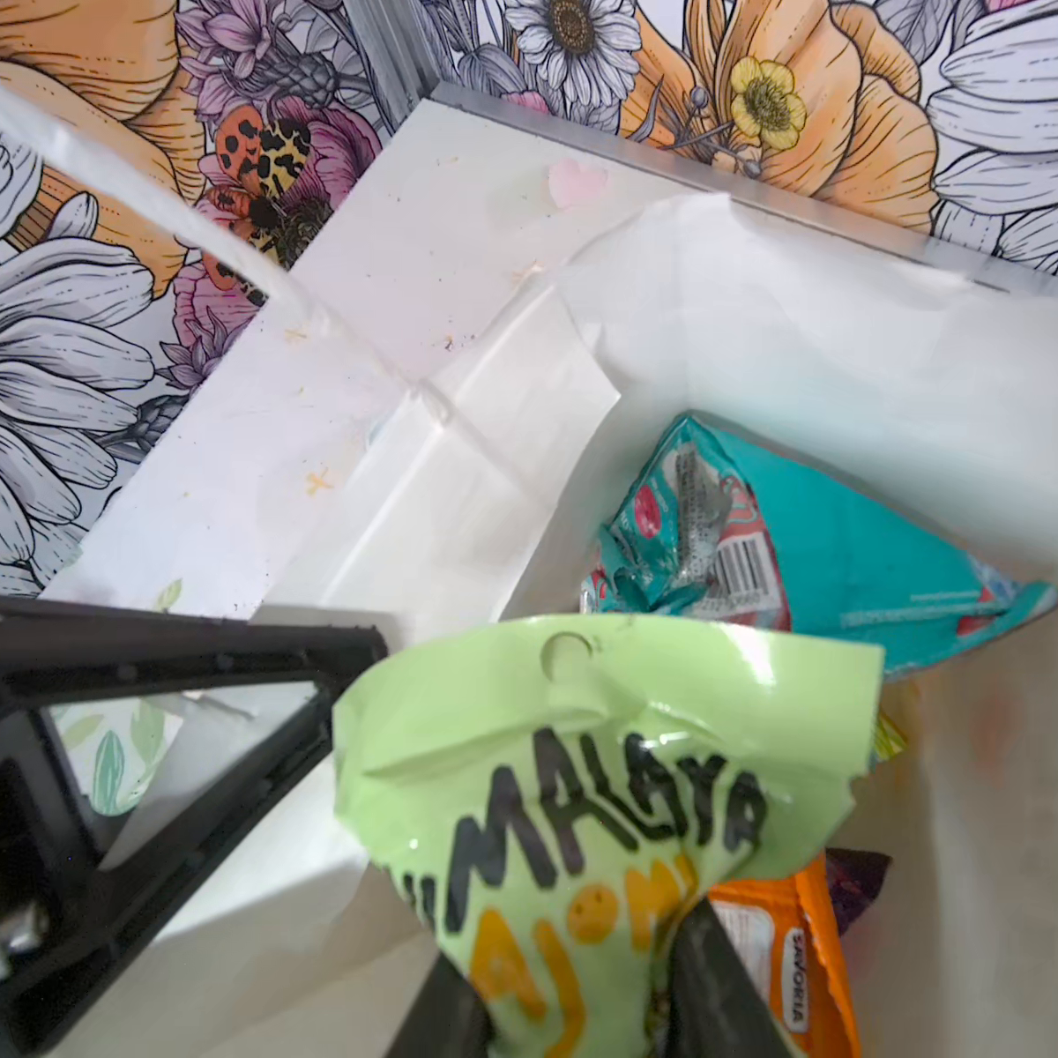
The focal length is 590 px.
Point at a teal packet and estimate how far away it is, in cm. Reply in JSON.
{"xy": [835, 567], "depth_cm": 14.6}
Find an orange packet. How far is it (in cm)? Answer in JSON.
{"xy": [788, 971], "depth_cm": 15.1}
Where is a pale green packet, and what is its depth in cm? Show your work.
Location: (579, 733)
Edge pixels: (354, 836), (829, 836)
Apparent size = 829 - 354 = 475 px
Real size: about 6.2 cm
Depth = focal length * real size / apparent size = 590 * 6.2 / 475 = 7.7 cm
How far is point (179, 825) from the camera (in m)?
0.112
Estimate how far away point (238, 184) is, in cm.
50.5
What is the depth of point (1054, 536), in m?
0.141
